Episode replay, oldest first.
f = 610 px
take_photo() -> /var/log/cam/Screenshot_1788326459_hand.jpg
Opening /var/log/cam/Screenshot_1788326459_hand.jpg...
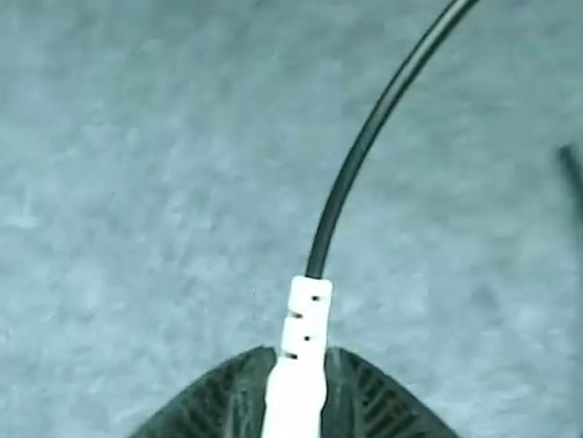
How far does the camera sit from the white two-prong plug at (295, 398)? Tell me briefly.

Approximately 4.4 inches.

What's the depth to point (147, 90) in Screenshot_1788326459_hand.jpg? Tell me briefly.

9.1 inches.

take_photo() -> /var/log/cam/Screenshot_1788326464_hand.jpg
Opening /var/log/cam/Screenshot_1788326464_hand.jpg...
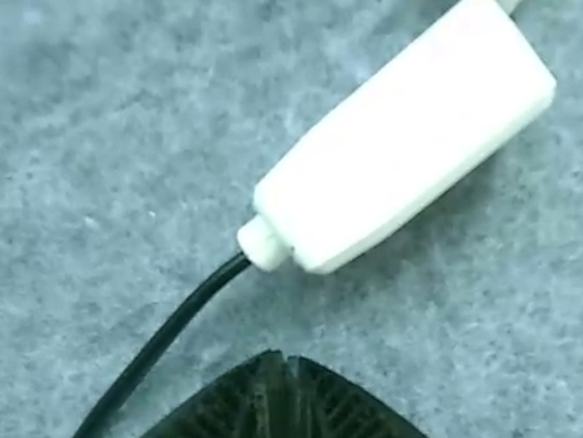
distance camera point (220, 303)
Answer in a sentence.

I'd estimate 5.0 inches.

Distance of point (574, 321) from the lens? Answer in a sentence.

It's about 4.7 inches away.

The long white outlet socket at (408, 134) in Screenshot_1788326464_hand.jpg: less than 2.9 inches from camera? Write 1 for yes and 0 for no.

0

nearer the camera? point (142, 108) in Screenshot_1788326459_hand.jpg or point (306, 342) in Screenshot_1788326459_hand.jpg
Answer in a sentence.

That would be point (306, 342) in Screenshot_1788326459_hand.jpg.

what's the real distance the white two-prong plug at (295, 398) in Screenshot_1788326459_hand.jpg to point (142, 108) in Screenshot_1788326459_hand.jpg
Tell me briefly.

Just about 5.9 inches.

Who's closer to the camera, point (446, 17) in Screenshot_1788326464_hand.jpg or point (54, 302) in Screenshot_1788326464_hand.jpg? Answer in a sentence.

That would be point (446, 17) in Screenshot_1788326464_hand.jpg.

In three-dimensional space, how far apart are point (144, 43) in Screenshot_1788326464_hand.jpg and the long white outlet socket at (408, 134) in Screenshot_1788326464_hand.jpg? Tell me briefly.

Somewhere around 2.4 inches.

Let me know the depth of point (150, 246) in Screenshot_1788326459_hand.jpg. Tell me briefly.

Somewhere near 8.7 inches.

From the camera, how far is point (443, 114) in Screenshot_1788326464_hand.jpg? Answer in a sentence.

It's roughly 3.7 inches from the lens.

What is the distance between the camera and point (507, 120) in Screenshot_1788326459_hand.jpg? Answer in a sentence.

It's 8.1 inches away.

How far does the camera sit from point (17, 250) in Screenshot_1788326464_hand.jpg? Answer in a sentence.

I'd estimate 5.2 inches.

